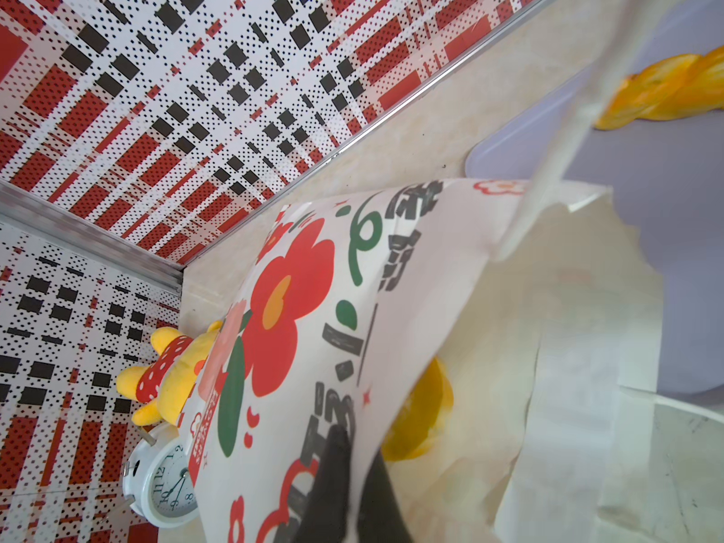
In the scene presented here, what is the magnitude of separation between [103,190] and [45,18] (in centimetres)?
20.6

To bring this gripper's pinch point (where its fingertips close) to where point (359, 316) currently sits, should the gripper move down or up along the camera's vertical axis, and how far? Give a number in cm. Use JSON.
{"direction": "up", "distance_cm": 3.6}

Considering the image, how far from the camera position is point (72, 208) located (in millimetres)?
450

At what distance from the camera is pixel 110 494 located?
37.6 cm

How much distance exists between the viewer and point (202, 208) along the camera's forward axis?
1.720ft

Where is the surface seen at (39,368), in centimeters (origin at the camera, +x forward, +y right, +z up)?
(36.9, -40.8, -11.5)

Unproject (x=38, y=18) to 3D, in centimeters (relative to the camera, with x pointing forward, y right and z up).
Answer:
(30.0, -33.6, 24.4)

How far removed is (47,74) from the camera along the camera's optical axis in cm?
33.3

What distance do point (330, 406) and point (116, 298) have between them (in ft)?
1.85

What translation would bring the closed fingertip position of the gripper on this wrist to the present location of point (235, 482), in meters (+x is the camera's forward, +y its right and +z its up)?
(0.023, -0.045, -0.026)

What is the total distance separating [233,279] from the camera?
0.47m

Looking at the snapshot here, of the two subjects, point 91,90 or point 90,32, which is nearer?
point 90,32

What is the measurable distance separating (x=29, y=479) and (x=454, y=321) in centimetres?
50.3

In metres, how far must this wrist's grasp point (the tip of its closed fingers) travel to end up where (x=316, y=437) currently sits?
0.01

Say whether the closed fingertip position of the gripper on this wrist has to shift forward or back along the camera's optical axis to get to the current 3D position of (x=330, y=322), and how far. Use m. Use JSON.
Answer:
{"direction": "forward", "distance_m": 0.018}

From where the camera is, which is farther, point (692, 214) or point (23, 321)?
point (23, 321)

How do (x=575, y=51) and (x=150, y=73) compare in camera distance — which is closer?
(x=575, y=51)

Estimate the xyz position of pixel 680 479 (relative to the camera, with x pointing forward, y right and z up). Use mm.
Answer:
(187, 187, -115)

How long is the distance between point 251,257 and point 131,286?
0.804 feet

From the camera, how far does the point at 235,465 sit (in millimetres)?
120

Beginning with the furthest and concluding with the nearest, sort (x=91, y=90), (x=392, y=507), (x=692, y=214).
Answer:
(x=91, y=90) → (x=692, y=214) → (x=392, y=507)

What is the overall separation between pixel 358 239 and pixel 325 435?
0.220 feet

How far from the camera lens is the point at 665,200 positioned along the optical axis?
24.3 cm

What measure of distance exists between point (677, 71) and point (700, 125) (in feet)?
0.14

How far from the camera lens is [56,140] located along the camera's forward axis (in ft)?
1.25

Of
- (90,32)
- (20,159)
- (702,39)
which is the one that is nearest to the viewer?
(702,39)

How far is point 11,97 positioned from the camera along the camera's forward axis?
13.24 inches
